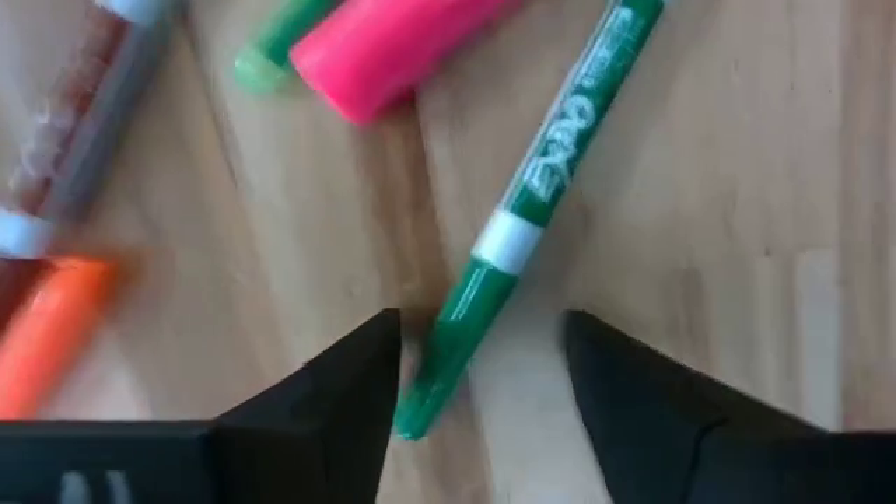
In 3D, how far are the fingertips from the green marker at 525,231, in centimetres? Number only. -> 2.8
